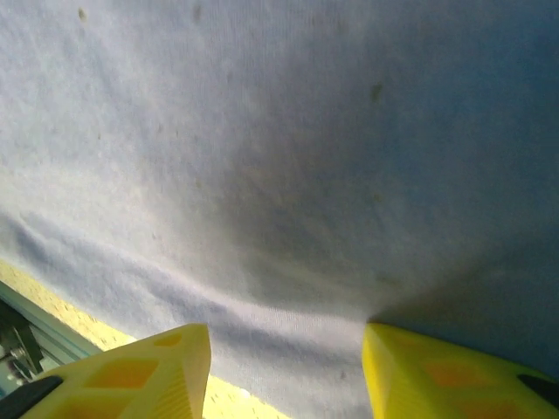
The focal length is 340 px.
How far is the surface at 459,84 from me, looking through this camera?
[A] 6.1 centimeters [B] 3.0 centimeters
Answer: A
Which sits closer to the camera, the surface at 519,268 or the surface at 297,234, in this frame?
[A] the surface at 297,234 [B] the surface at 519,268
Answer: B
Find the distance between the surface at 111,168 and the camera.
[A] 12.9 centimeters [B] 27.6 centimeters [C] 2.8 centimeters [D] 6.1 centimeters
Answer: A
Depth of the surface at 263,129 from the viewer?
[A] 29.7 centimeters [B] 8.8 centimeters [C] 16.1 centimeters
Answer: B
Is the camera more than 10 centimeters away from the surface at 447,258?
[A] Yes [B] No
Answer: B
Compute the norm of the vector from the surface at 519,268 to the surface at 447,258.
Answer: 1.3 centimeters.
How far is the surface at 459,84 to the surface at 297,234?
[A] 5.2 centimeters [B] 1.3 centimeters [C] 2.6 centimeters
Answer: A
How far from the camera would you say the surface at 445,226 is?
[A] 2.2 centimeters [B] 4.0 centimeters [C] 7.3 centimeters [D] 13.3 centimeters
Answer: C
